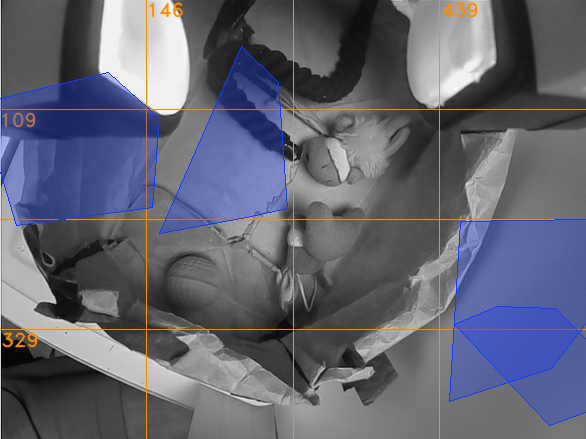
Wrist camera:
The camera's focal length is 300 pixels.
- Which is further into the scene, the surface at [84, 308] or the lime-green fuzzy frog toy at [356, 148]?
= lime-green fuzzy frog toy at [356, 148]
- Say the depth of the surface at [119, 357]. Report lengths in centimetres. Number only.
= 25.4
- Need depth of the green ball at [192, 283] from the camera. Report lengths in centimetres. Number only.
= 21.2
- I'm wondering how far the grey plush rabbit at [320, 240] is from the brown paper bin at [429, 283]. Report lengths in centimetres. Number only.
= 7.5
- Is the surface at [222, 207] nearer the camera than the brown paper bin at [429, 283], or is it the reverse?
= brown paper bin at [429, 283]
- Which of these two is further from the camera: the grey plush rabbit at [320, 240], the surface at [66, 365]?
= surface at [66, 365]
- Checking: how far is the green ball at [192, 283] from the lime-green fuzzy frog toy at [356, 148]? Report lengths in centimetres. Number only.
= 14.9
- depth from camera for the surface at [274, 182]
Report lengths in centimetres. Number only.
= 23.6
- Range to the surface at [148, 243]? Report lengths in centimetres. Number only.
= 22.8
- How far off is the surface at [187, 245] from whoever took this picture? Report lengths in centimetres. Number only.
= 23.6
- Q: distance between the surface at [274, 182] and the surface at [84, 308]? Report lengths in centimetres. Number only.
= 14.8
